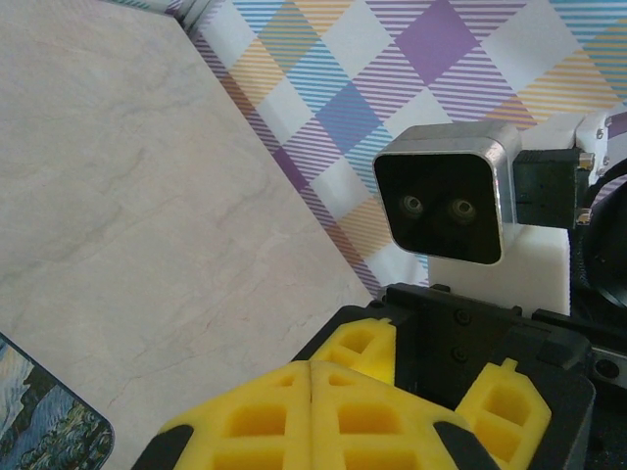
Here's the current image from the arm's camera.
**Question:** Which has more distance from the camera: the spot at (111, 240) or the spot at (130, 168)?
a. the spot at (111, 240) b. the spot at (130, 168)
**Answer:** b

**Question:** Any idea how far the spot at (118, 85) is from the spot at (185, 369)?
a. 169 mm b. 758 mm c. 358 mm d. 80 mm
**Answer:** c

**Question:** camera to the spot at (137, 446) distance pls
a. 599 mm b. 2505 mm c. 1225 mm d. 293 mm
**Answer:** d

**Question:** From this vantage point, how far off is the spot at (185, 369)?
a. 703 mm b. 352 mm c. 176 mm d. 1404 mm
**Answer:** b

